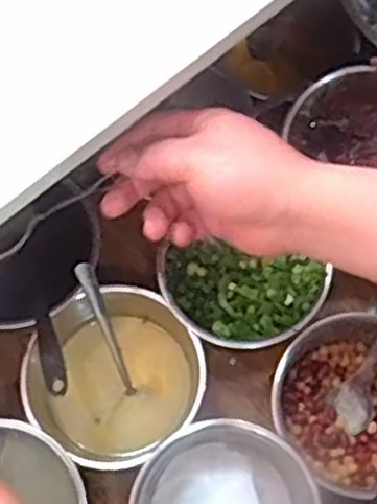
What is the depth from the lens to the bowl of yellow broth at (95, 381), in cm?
59.9
